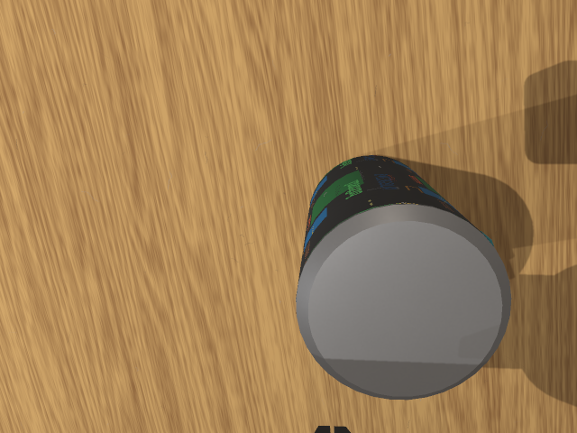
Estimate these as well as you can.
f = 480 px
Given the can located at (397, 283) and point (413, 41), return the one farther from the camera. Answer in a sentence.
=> Point (413, 41) is further away.
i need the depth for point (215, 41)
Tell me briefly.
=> 24.7 centimeters, roughly.
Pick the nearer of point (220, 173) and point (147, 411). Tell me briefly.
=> Should be point (220, 173).
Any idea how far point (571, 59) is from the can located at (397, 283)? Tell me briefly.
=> About 17.1 centimeters, straight-line.
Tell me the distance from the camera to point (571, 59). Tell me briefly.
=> Roughly 23.7 centimeters.
